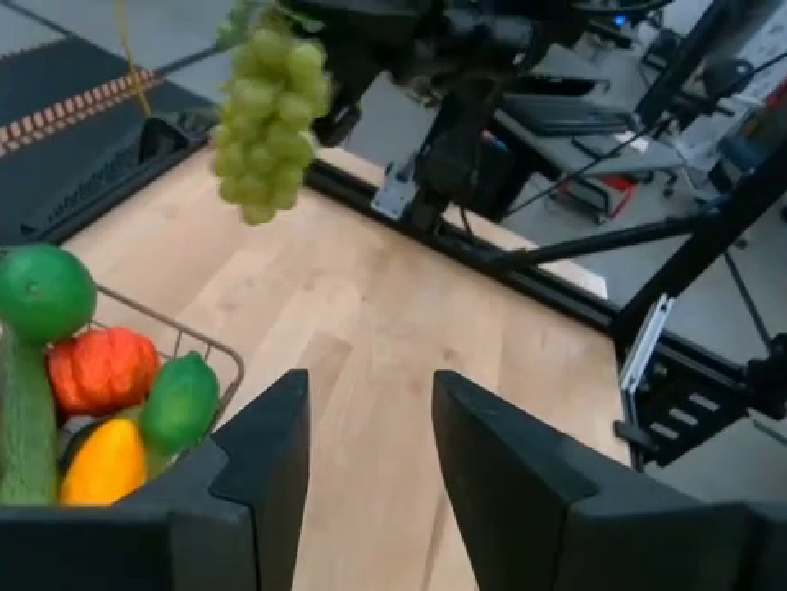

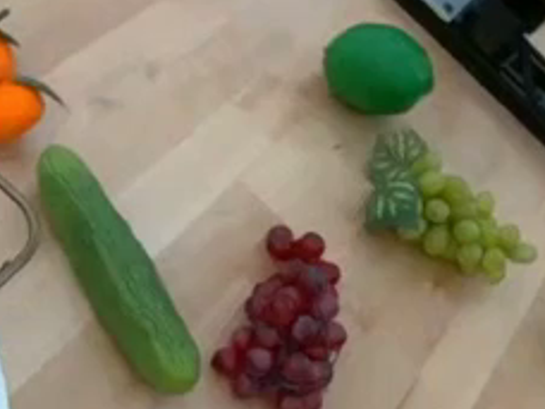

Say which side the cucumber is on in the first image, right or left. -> left
